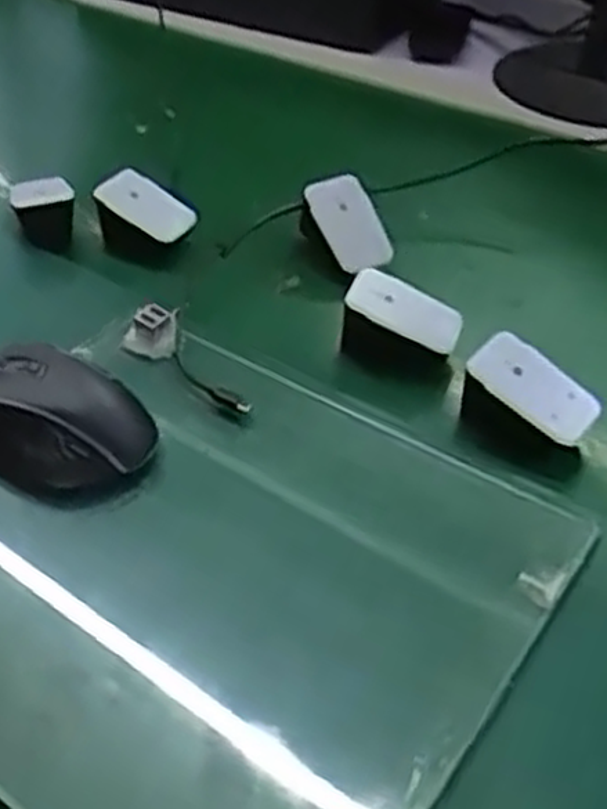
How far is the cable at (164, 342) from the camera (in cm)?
59.2
